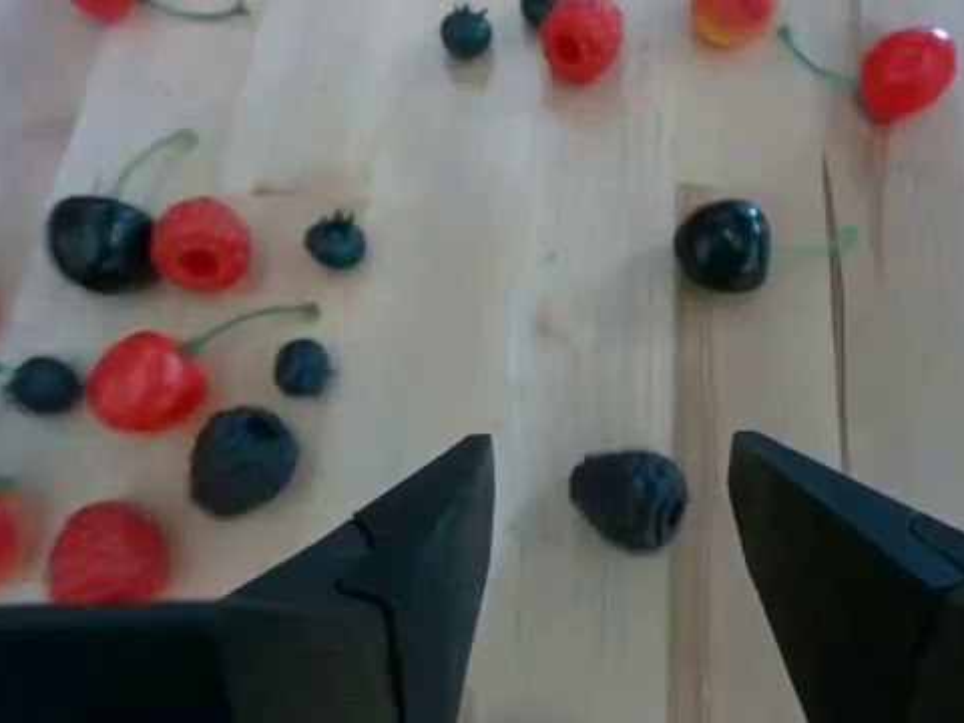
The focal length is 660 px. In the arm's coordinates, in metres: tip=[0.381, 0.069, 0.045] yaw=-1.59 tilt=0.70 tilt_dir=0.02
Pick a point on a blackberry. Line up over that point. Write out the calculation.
Blackberry: pixel (629, 499)
Spot straight below the gripper: (617, 499)
Gap right in the image: about 0.003 m
Gap up in the image: about 0.000 m
Image right, in the arm's axes = (cos(yaw), sin(yaw)) = (cos(-1.59), sin(-1.59)) = (-0.019, -1.000)
Image up, in the arm's axes = (-sin(yaw), cos(yaw)) = (1.000, -0.019)
Move = gap right * image right + gap up * image up = 0.003 * (-0.019, -1.000) + 0.000 * (1.000, -0.019) = (0.000, -0.003) m
Goal = tip + move = (0.381, 0.069) + (0.000, -0.003) = (0.381, 0.066) m
Length of the move = sqrt(0.000^2 + (-0.003)^2) = 0.003 m
Already lined up (within 0.02 m)? 0.003 < 0.02, so yes
